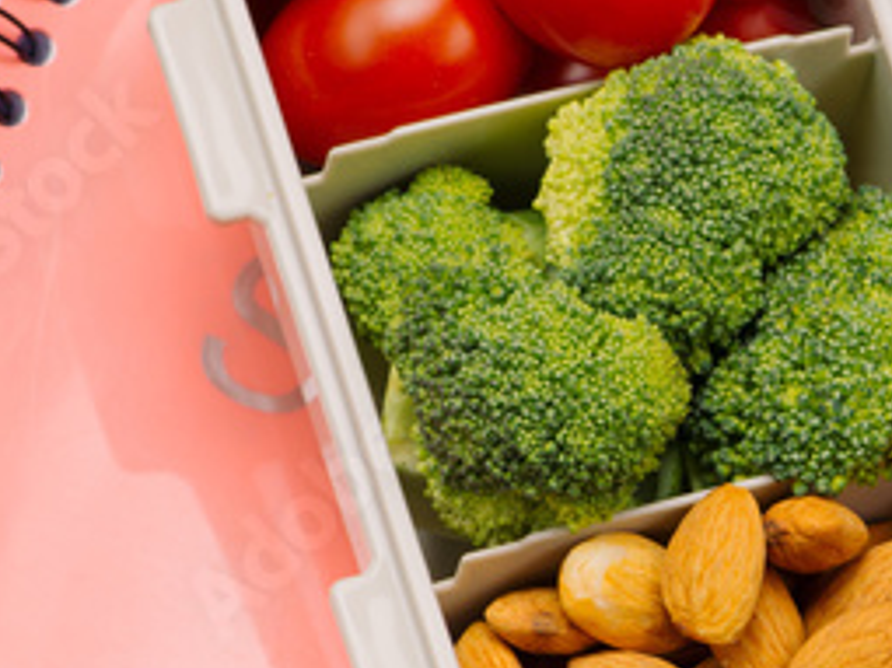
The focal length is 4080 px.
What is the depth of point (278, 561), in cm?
54.8
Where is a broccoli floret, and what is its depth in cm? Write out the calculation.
Position in the image: (690, 187)
Edges: (585, 295), (795, 78)
Span in the image = √((795 − 585)² + (295 − 78)²) = 302 px
Actual span ≈ 3.7 cm
Depth = focal length × actual span / span in the image = 4080 × 3.7 / 302 = 50.0 cm
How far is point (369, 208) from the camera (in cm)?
51.1
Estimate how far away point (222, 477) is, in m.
0.55
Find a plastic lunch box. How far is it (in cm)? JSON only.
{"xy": [512, 148], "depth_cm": 51.9}
